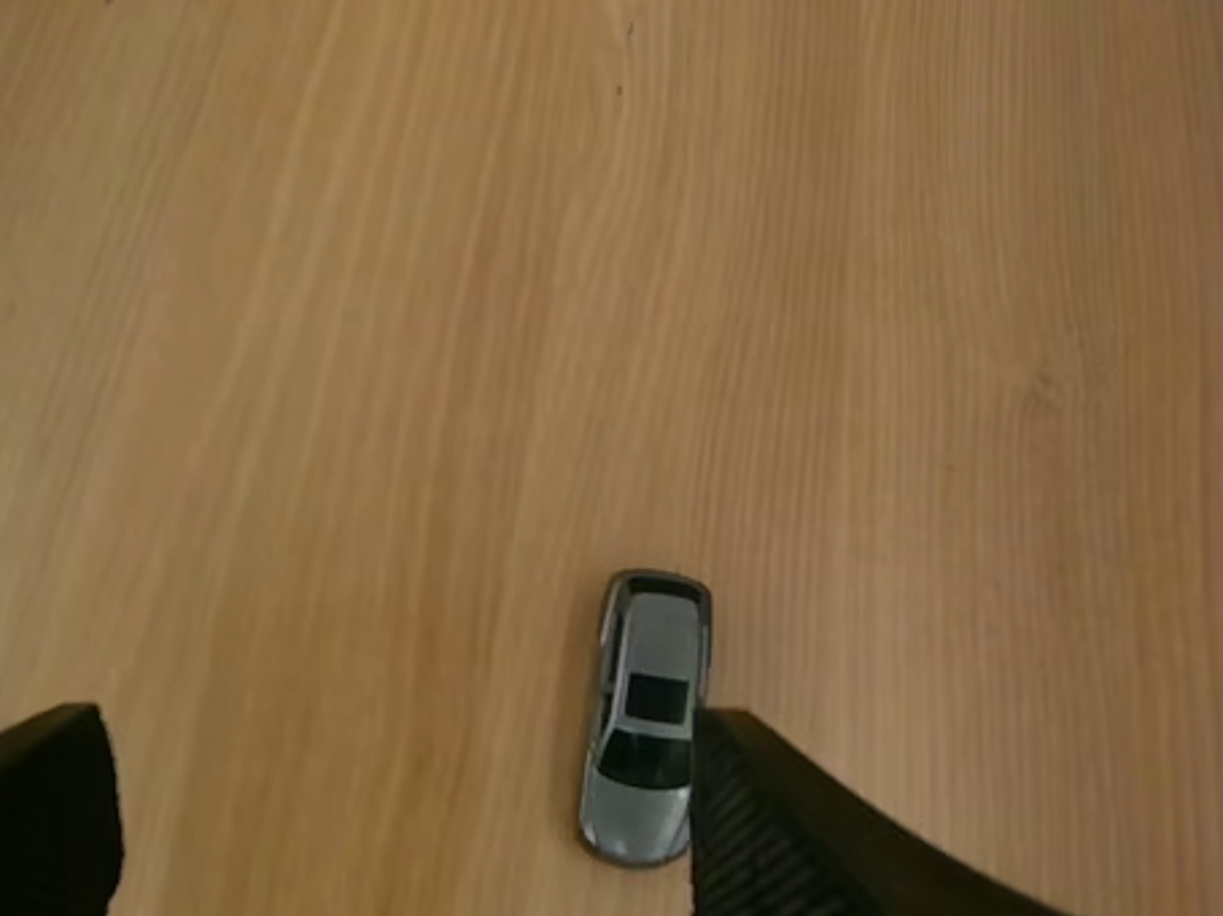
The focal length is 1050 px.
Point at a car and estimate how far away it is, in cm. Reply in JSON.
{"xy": [655, 629], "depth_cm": 24.0}
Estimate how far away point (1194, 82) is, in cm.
34.6
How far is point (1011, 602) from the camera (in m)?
0.28
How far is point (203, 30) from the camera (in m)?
0.30
